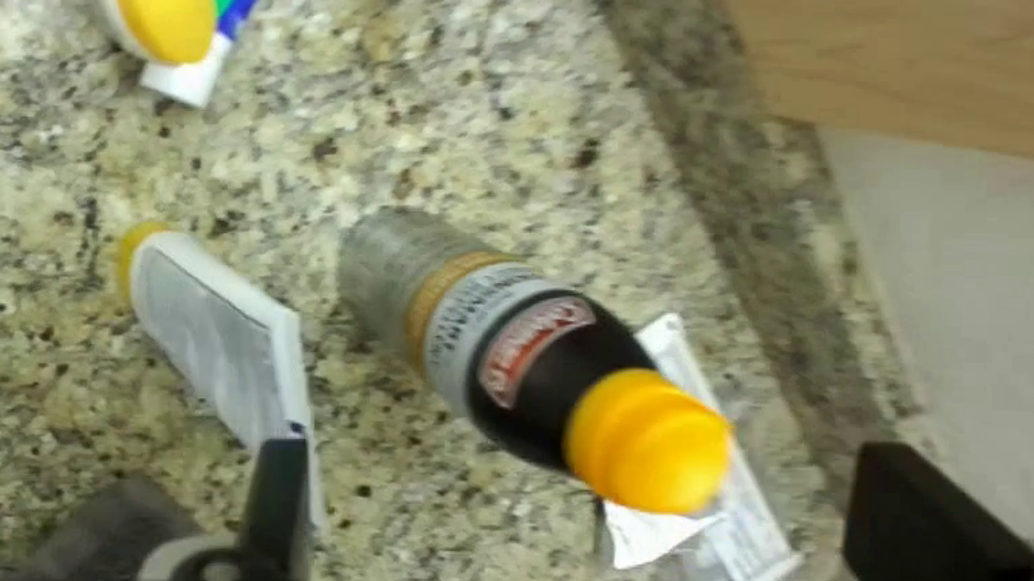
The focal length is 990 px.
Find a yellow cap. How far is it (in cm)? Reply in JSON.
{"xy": [645, 438], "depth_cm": 23.7}
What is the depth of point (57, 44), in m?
0.33
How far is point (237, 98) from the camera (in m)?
0.35
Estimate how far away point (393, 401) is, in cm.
42.1
